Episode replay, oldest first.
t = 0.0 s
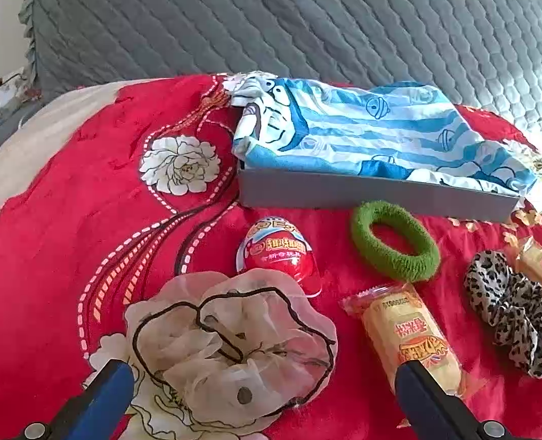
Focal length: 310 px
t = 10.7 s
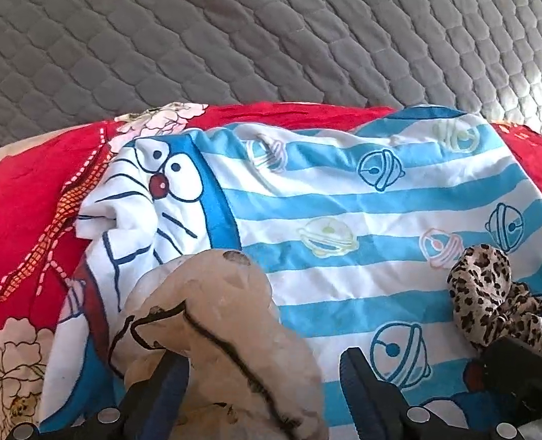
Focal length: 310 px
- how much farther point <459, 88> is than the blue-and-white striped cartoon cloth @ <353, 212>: 21.6 cm.
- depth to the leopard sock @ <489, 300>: 13.4 cm.
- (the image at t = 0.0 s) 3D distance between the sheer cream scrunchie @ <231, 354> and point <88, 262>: 12.7 cm.
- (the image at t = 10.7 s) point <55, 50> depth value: 32.2 cm.
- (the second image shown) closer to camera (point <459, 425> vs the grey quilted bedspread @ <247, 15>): Point <459, 425>.
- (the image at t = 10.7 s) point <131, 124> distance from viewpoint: 30.8 cm.
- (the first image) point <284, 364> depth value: 15.0 cm.
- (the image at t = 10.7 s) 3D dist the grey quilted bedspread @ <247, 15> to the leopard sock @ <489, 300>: 41.0 cm.
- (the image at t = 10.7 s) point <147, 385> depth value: 7.8 cm.
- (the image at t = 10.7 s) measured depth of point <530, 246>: 16.6 cm.
